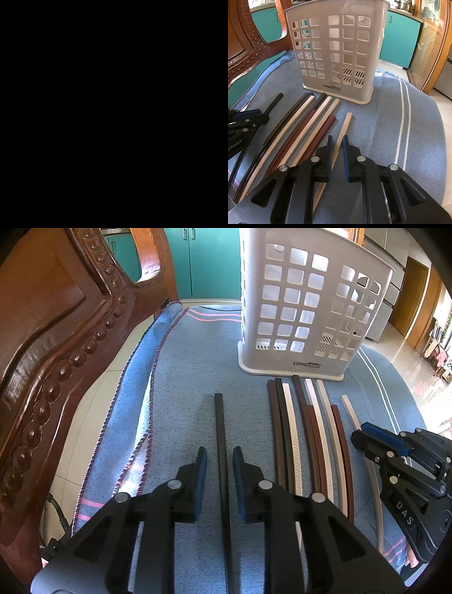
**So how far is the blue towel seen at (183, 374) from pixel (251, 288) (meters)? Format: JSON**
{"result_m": 0.107}

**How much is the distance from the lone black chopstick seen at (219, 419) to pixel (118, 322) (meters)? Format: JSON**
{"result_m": 0.122}

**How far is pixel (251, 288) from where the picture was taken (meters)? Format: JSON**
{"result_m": 0.115}

